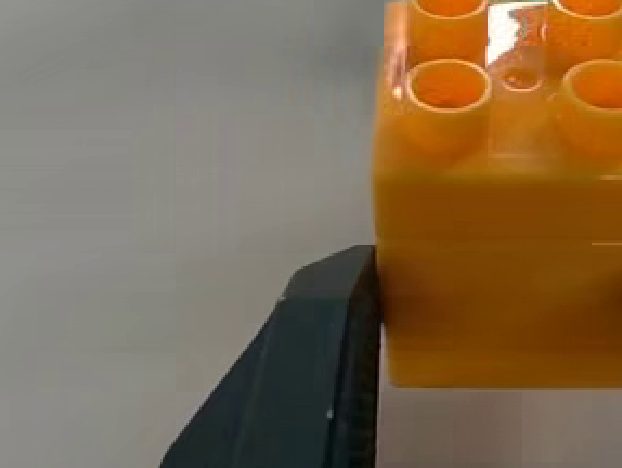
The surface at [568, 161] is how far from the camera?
About 0.084 meters.
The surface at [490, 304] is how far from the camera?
About 0.096 meters.
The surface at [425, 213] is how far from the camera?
About 0.089 meters.
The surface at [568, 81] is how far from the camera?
About 0.085 meters.
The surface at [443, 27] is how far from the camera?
About 0.094 meters.
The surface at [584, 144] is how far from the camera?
About 0.084 meters.
